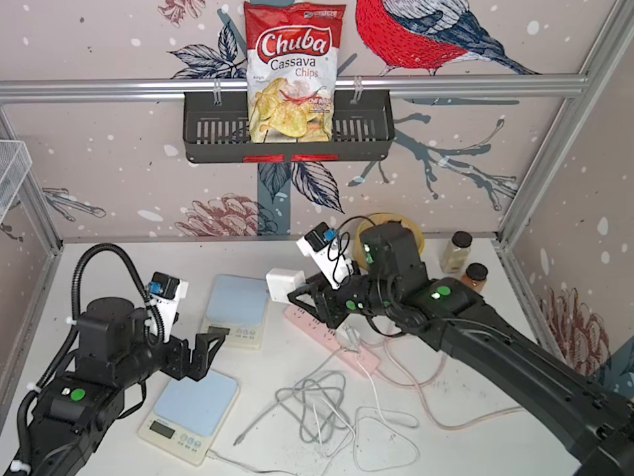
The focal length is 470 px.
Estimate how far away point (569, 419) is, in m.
0.46
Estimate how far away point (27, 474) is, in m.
0.47
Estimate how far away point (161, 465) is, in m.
0.88
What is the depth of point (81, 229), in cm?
125.3
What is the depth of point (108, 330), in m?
0.55
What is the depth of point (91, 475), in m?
0.86
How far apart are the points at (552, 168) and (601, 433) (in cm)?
83.3
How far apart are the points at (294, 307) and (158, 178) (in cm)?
45.4
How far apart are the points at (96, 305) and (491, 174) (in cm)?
102.1
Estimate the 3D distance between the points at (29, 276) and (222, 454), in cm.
67.4
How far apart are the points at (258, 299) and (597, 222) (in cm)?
70.7
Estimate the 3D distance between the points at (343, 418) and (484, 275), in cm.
44.0
